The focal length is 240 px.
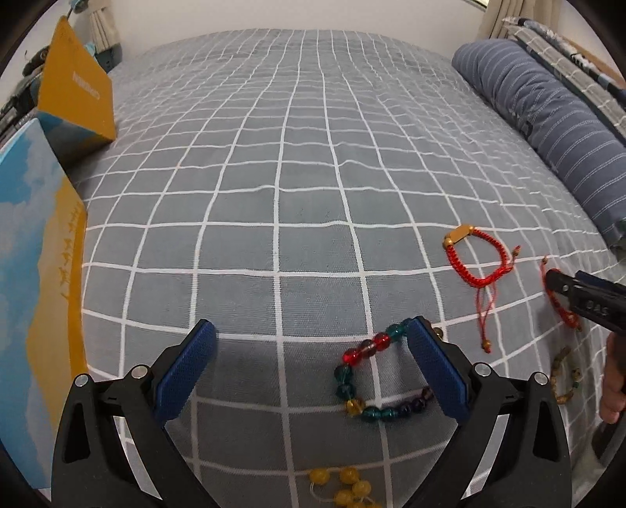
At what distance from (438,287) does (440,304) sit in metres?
0.01

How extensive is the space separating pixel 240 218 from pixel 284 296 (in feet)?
0.21

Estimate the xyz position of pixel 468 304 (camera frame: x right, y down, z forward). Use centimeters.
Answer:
(10.7, 3.3, 13.5)

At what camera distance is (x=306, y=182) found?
0.18 meters

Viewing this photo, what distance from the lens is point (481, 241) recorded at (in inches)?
6.56

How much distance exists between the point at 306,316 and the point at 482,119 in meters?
0.62

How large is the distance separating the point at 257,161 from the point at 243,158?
0.054ft

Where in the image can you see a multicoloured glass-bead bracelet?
[376, 375]

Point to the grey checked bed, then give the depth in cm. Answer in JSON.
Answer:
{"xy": [305, 156], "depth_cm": 20.8}

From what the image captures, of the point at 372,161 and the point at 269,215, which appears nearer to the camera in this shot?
the point at 269,215

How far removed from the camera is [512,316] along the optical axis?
0.13 metres

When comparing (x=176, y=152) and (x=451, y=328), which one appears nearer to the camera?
(x=451, y=328)

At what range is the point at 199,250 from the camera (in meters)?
0.14

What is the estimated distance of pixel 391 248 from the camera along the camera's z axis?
0.15 metres

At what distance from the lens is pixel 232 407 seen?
9.9cm

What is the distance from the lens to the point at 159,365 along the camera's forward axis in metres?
0.07

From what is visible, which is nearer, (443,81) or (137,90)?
(137,90)

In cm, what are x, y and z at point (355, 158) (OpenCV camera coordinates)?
(4.2, -9.3, 21.3)

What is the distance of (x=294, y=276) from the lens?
138 millimetres
